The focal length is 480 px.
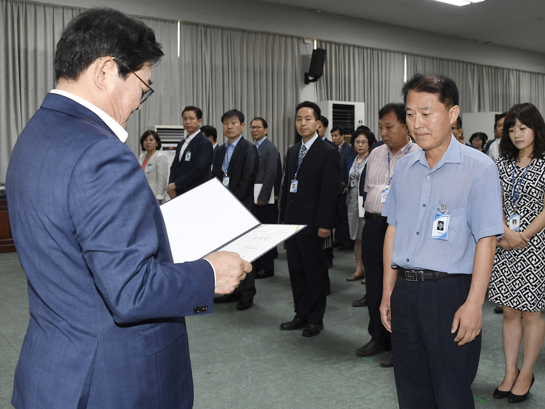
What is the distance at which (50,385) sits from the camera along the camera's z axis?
0.93 metres

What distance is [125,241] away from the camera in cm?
86

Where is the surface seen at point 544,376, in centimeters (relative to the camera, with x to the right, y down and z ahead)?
(149, 95, 263)

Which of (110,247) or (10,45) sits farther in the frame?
(10,45)

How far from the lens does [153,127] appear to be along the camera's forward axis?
7019 millimetres

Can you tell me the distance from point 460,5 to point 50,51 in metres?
6.45

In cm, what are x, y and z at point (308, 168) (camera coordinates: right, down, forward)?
(25, -26, 340)

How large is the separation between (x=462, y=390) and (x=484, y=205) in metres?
0.60

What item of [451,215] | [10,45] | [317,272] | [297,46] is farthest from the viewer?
[297,46]

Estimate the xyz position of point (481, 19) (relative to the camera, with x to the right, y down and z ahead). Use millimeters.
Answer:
(3906, -3461, 8941)

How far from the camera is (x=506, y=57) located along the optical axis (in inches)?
450

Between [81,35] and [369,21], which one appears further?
[369,21]

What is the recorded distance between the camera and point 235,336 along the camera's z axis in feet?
11.0

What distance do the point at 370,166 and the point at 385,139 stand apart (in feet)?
0.86

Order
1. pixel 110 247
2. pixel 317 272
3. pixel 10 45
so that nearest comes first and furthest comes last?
pixel 110 247, pixel 317 272, pixel 10 45

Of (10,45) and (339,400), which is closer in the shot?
(339,400)

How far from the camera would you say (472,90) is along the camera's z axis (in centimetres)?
1093

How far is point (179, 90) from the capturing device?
7418 mm

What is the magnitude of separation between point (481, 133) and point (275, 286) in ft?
16.4

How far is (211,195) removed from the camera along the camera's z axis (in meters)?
1.42

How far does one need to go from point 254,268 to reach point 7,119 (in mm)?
4049

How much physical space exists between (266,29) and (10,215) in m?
7.74

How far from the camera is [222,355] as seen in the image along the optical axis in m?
3.00
